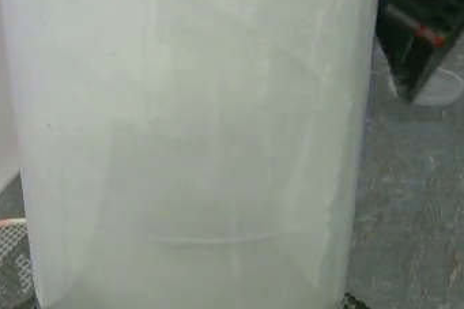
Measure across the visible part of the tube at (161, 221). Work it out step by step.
Actual size ~ 5.7 cm
Opposite edges: (27, 221), (351, 221)
Size in the image = 351 - 27 = 324 px
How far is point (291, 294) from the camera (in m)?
0.089
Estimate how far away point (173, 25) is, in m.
0.071
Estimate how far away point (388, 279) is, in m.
0.415
